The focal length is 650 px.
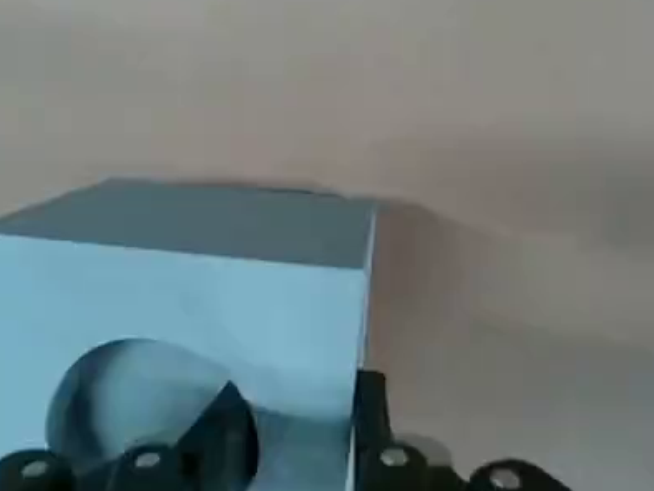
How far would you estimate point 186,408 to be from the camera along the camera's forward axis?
0.518ft

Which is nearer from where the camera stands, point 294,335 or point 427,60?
point 294,335

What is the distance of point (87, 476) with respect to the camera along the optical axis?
0.364 feet

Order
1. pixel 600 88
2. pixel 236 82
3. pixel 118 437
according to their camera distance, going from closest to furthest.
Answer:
pixel 118 437
pixel 600 88
pixel 236 82

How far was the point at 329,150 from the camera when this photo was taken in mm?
240

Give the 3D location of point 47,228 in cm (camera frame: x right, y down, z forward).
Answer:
(-6.5, -0.4, 15.1)

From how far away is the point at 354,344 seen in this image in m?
0.137

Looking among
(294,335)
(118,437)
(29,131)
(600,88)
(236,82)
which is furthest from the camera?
(29,131)

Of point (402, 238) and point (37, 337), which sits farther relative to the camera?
point (402, 238)

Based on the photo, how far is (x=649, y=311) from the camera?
239 millimetres

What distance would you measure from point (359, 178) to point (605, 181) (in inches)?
3.49

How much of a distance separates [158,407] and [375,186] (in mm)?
118

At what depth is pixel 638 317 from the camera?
240 mm

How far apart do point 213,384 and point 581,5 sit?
170 mm

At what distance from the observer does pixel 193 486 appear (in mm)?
109

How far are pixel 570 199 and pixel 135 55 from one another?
0.171 m

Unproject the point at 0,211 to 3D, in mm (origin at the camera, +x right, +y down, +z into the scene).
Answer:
(-137, -15, 272)

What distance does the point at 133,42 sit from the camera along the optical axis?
0.789ft

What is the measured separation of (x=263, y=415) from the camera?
5.57 inches

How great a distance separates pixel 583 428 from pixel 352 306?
0.166 m

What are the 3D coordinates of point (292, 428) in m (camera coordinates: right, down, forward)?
(-0.007, 0.039, 0.142)

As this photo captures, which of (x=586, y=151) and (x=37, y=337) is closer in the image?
(x=37, y=337)

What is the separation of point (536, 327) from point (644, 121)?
0.085 metres
